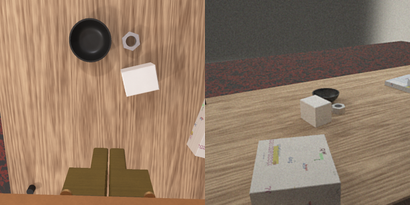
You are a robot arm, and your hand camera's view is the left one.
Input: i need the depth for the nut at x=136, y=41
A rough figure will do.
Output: roughly 43 centimeters
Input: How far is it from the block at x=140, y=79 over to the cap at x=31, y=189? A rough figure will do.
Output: roughly 36 centimeters
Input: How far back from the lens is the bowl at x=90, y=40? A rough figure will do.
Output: roughly 44 centimeters
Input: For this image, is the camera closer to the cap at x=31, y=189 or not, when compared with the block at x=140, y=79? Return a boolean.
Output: false
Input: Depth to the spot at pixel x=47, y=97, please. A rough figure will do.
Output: roughly 48 centimeters
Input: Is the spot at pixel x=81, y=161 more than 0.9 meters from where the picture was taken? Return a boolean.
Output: false
